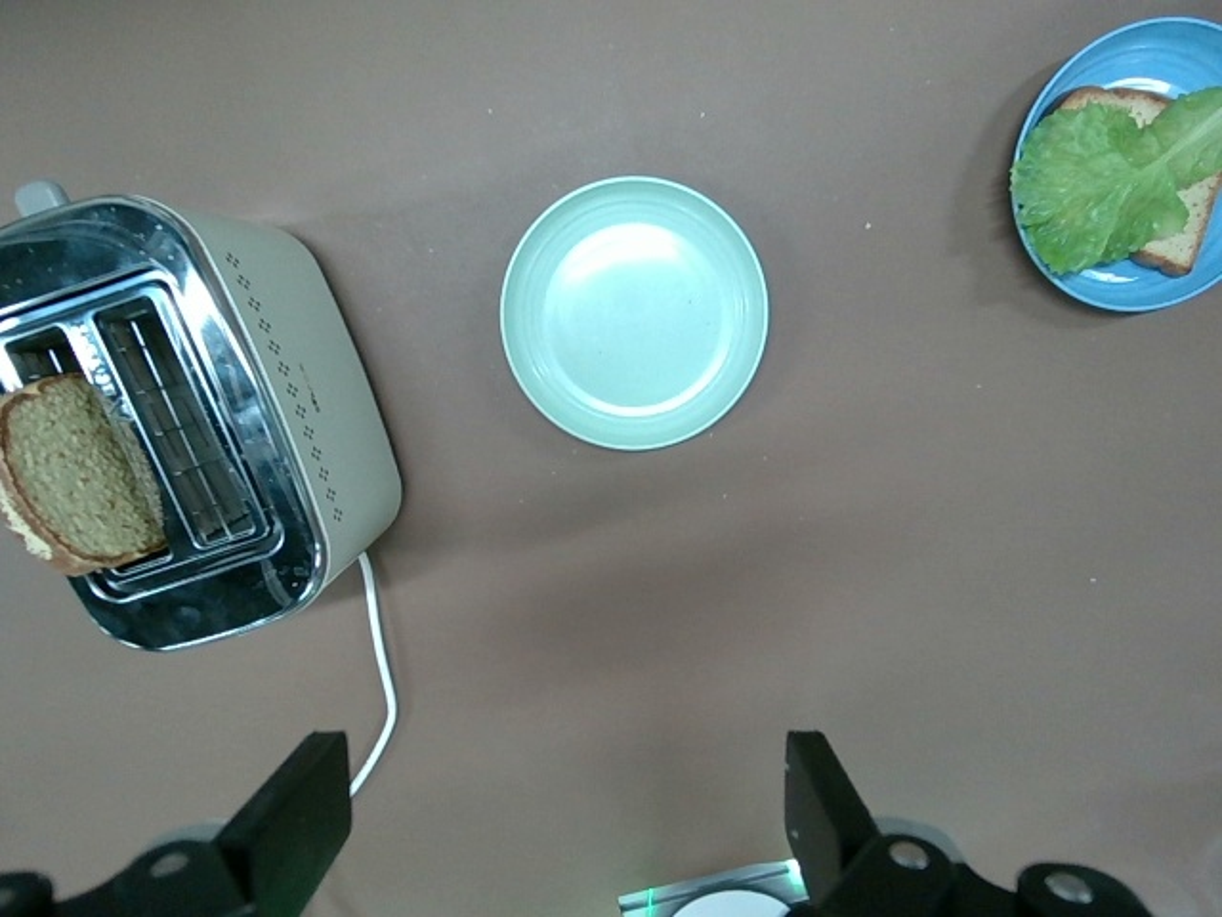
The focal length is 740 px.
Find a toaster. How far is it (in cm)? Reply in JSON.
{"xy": [201, 319], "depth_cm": 39.5}
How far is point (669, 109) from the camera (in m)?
0.54
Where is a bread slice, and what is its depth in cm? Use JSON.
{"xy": [79, 486], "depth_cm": 39.6}
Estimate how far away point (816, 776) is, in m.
0.13
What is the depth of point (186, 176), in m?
0.55
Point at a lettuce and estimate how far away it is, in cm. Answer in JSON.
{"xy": [1096, 180], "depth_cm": 51.0}
